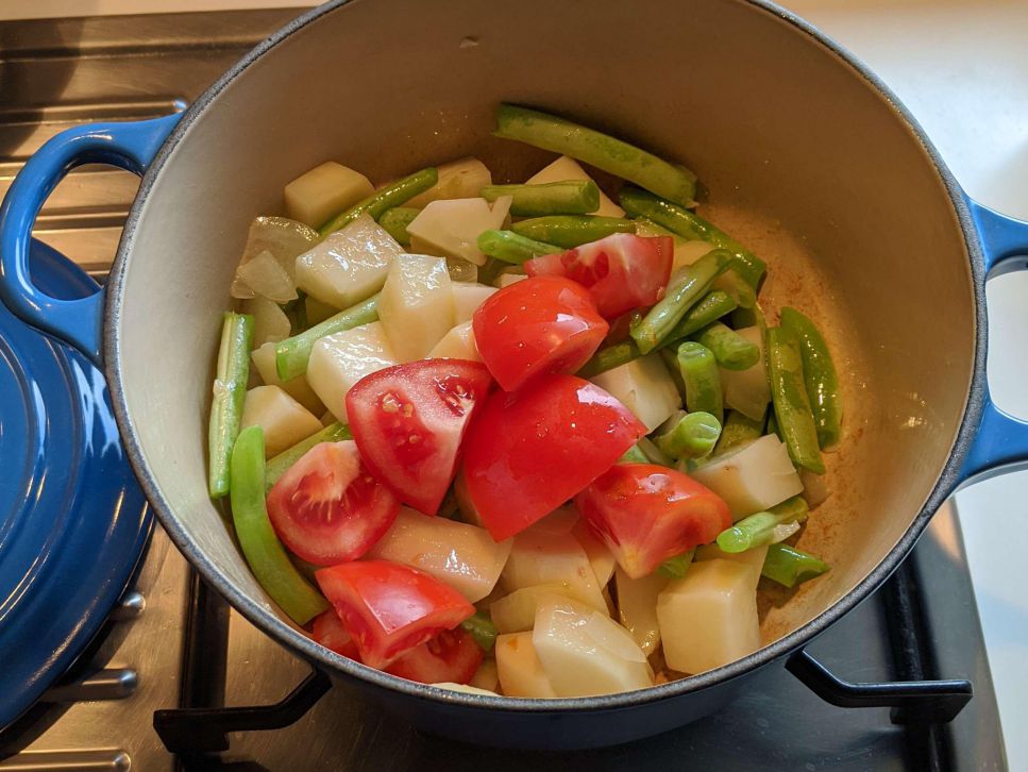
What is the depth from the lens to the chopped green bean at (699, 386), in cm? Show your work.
Edge pixels: (693, 341), (708, 413)
Actual span parallel to the image plane ~ 2.2 cm
Span in the image = sqrt((708 - 693)**2 + (413 - 341)**2) = 74 px
Focal length ~ 960 px
Depth = focal length * actual span / span in the image = 960 * 2.2 / 74 = 28.5 cm
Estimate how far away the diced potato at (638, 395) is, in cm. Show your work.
Edge pixels: (614, 368), (669, 418)
Actual span parallel to the image plane ~ 2.3 cm
Span in the image = sqrt((669 - 614)**2 + (418 - 368)**2) = 74 px
Depth = focal length * actual span / span in the image = 960 * 2.3 / 74 = 29.8 cm
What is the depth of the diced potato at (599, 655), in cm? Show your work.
Edge pixels: (534, 649), (641, 650)
Actual span parallel to the image plane ~ 2.8 cm
Span in the image = sqrt((641 - 534)**2 + (650 - 649)**2) = 107 px
Depth = focal length * actual span / span in the image = 960 * 2.8 / 107 = 25.1 cm
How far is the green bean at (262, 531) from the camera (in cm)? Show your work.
Edge pixels: (237, 437), (308, 623)
Actual span parallel to the image plane ~ 5.6 cm
Span in the image = sqrt((308 - 237)**2 + (623 - 437)**2) = 199 px
Depth = focal length * actual span / span in the image = 960 * 5.6 / 199 = 27.0 cm
